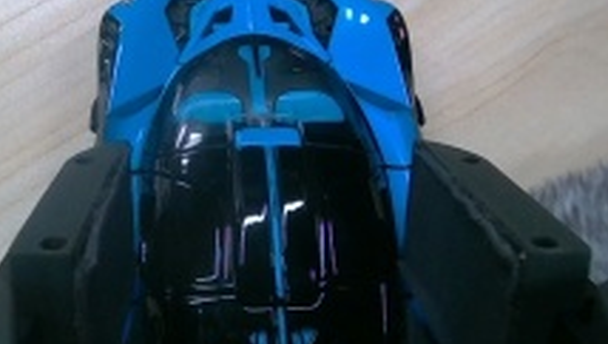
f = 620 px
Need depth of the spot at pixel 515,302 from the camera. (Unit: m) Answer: Somewhere near 0.071 m.
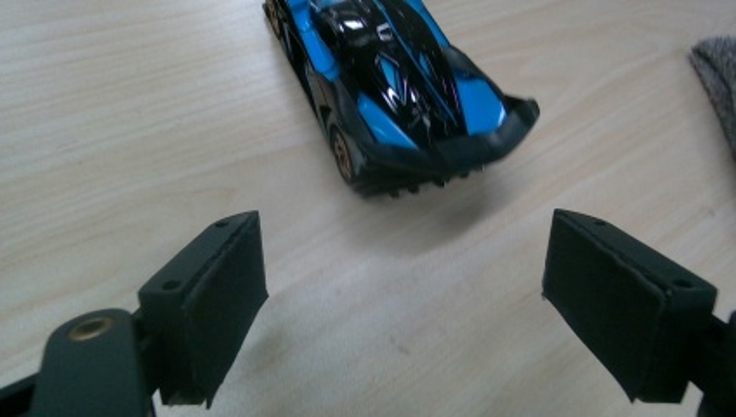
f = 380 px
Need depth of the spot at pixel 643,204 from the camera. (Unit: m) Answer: Somewhere near 0.160 m.
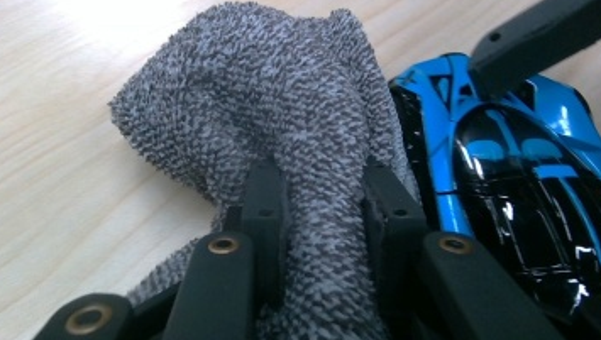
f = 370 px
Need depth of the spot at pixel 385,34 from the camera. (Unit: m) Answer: Somewhere near 0.171 m.
